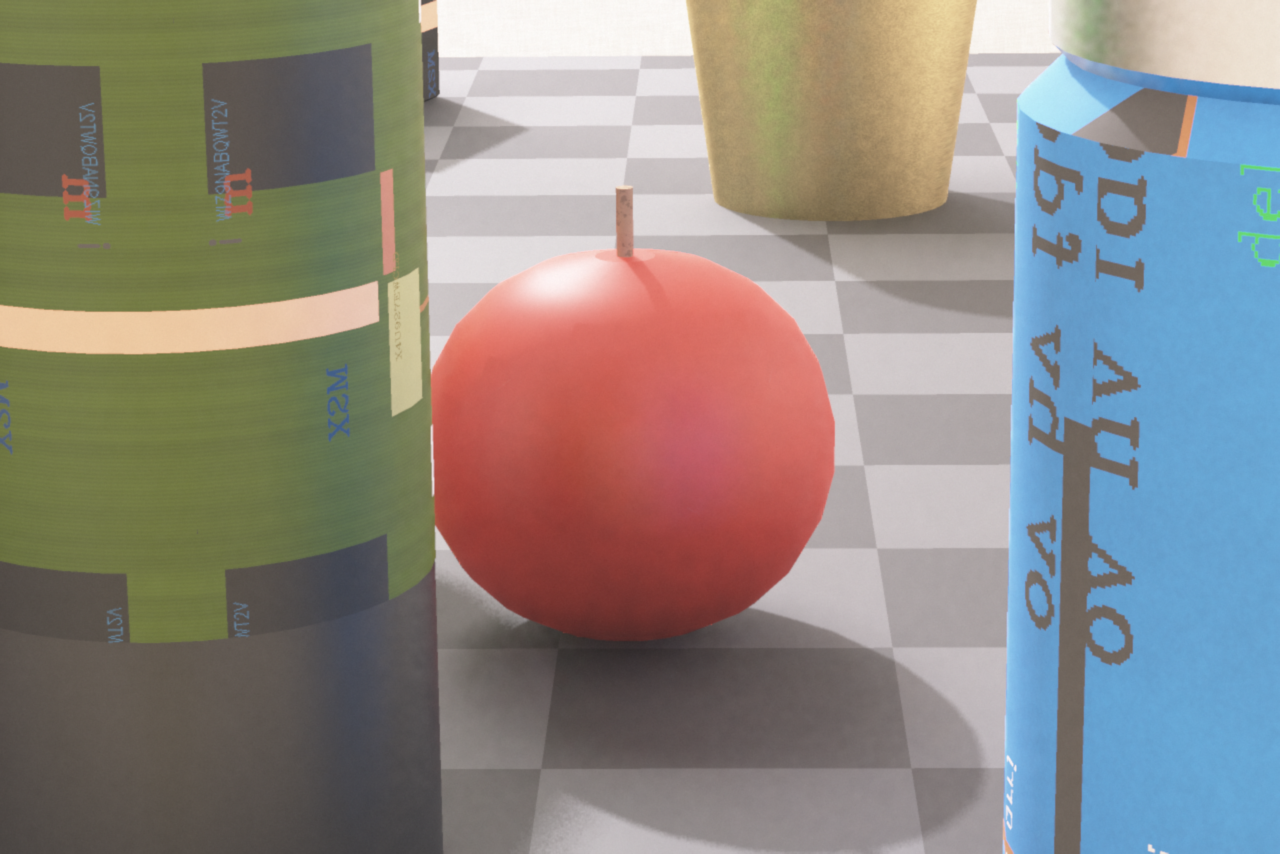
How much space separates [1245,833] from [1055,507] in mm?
39

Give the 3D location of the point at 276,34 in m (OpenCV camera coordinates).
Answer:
(-0.039, -0.042, 0.358)

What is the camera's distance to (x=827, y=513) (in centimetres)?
55.6

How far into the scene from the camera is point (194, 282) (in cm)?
36.1

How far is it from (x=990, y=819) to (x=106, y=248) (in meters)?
0.139

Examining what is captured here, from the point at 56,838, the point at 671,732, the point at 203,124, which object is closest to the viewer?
the point at 203,124

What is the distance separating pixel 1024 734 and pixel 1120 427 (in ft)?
0.138

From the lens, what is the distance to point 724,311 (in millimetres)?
474

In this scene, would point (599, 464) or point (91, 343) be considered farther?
point (599, 464)

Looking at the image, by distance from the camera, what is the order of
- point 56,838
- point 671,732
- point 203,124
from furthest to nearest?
point 671,732 > point 56,838 > point 203,124

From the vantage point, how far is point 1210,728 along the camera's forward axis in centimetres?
33.4

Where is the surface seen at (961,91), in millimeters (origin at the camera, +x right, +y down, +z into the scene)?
(77, -80, 800)

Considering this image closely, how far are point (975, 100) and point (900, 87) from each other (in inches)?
6.91

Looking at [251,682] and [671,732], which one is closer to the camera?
[251,682]

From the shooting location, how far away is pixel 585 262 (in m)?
0.483

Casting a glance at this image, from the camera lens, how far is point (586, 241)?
0.769 meters

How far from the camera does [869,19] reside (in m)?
0.770

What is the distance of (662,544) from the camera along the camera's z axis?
1.530ft

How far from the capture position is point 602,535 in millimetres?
465

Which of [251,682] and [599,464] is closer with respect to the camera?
[251,682]

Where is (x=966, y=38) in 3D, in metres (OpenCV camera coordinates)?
(0.078, -0.092, 0.793)

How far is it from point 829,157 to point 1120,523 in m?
0.451

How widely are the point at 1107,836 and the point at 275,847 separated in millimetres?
96
